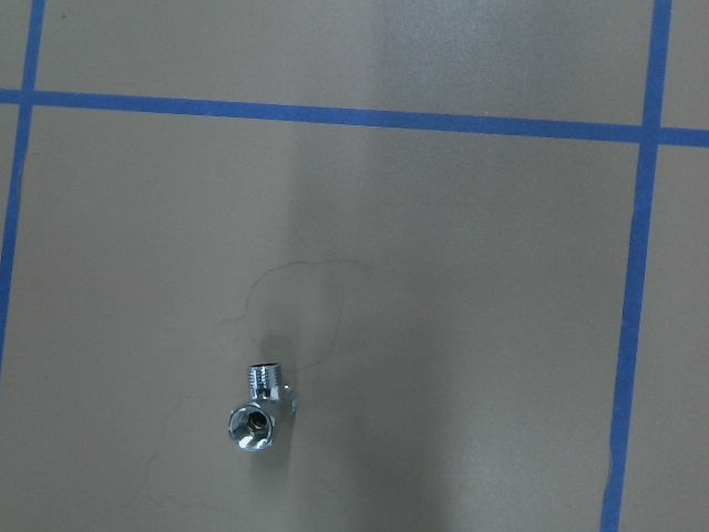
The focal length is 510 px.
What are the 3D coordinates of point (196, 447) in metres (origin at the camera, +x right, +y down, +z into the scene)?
(-0.102, 0.118, 0.330)

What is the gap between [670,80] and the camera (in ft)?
0.98

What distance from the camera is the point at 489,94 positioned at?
311 millimetres

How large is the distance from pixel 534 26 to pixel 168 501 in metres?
0.38

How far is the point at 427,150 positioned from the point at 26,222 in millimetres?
275

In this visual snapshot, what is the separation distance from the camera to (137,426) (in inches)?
13.20

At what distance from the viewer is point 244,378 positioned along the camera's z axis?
327mm

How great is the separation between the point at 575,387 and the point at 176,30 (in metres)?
0.34

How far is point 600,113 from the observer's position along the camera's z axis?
302mm

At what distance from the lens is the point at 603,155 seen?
302 mm

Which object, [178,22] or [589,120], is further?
[178,22]

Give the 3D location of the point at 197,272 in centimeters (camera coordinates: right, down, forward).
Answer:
(-10.2, 0.5, 33.3)

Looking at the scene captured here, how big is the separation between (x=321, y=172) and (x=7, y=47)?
0.796 ft

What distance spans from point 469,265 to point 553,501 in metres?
0.15

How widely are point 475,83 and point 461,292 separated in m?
0.13

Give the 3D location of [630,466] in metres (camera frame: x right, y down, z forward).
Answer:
(0.160, 0.117, 0.296)

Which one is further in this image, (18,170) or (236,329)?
(18,170)

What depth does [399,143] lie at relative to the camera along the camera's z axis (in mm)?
318

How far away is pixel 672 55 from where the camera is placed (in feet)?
0.98

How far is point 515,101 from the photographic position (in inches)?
12.16
